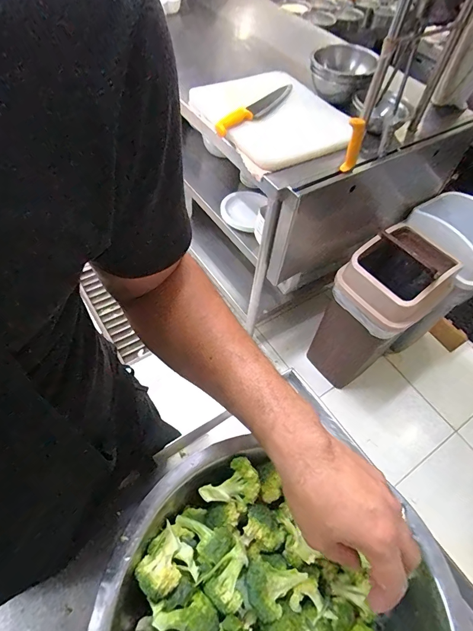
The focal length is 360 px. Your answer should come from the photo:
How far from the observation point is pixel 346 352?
1.442m

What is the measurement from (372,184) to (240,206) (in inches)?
19.81

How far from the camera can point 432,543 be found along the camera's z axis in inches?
14.90

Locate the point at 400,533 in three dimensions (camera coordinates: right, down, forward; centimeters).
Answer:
(13.2, 17.5, 29.2)

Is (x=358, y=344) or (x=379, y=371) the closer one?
(x=358, y=344)

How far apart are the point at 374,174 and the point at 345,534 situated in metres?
1.300

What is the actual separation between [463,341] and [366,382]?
1.716ft

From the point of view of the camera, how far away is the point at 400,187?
51.66 inches

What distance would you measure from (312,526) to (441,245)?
1130 millimetres

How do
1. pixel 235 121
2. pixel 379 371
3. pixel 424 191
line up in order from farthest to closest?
pixel 379 371, pixel 424 191, pixel 235 121

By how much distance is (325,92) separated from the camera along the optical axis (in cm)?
105.9

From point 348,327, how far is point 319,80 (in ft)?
2.720

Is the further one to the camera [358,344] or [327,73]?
[358,344]

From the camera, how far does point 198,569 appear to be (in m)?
0.372

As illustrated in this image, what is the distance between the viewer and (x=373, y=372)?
1.624 m

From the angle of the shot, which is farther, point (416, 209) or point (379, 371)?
point (379, 371)

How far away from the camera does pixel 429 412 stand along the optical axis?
1506 millimetres

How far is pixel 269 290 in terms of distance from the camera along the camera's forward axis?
1.521 m

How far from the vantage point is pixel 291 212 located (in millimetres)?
870

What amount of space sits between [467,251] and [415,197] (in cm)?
31.2

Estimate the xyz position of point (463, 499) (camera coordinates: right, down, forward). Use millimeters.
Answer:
(848, 687, 1354)

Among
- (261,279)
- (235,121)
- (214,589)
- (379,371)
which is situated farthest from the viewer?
(379,371)

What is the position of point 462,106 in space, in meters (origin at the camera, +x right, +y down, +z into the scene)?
(0.699, -0.646, 1.122)
